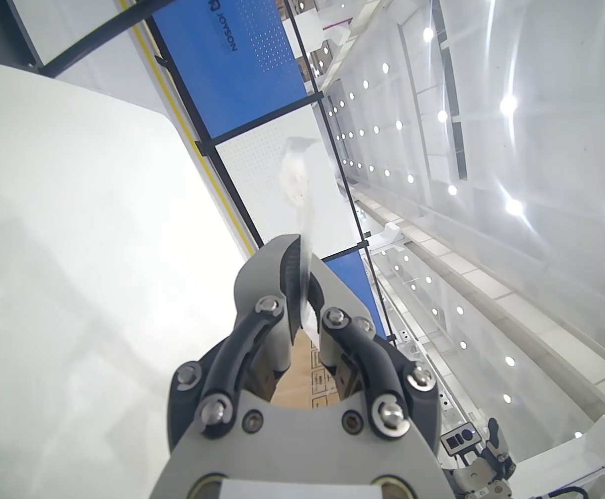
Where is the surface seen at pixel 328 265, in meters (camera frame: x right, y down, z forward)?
(0.297, 0.180, 2.676)

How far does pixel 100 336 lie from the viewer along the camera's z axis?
167 millimetres

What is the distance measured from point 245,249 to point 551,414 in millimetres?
9409

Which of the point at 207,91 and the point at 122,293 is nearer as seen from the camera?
the point at 122,293

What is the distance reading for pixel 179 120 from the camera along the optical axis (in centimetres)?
188.6

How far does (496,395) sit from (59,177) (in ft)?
34.223

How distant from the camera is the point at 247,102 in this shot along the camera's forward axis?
198.6 centimetres

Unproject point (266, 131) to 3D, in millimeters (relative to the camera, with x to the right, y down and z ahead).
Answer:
(-319, -1049, 2105)

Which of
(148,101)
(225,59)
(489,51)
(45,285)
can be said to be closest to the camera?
(45,285)

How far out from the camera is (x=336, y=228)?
252.3cm

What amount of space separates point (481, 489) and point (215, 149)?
2438 mm

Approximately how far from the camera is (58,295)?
14.9 centimetres

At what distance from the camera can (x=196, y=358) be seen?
257 mm

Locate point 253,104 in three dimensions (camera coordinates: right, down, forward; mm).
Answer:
(-415, -1224, 2000)

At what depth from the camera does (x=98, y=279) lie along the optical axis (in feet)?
0.597

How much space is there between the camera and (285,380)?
0.929ft

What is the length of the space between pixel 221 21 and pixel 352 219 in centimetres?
197.5

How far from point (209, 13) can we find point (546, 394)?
10390 millimetres

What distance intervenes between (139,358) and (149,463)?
0.250ft

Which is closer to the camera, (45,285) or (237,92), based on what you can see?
(45,285)

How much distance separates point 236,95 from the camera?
1.958 m

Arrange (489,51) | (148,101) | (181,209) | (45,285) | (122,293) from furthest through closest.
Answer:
(489,51)
(148,101)
(181,209)
(122,293)
(45,285)
